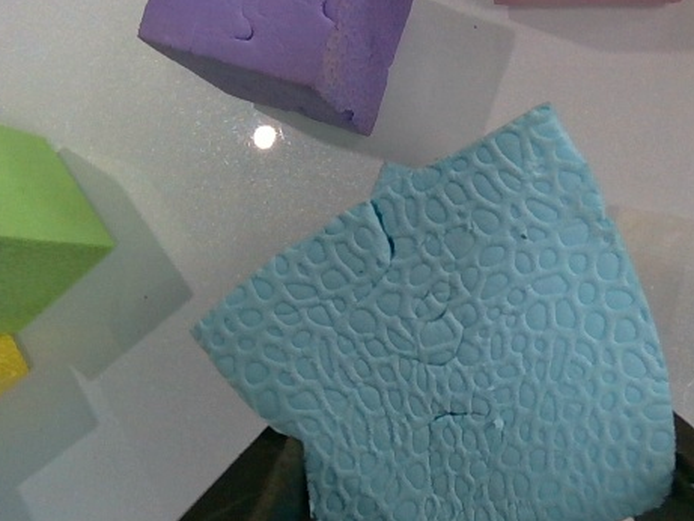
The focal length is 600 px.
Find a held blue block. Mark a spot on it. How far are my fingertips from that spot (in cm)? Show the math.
Where the fingertips would meet: pixel (464, 405), depth: about 10.2 cm
Held blue block: pixel (459, 392), depth: about 8.2 cm
Ahead = object depth - fingertip depth = 8.2 - 10.2 = -2.0 cm
Right of the fingertips: about -0.2 cm
Down from the fingertips: about -0.6 cm
Straight-line distance = sqrt(ahead^2 + right^2 + down^2) = sqrt((-2.0)^2 + (-0.2)^2 + (-0.6)^2) = 2.1 cm
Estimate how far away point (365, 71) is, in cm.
19.7
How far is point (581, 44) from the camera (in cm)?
21.2
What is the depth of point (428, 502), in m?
0.082
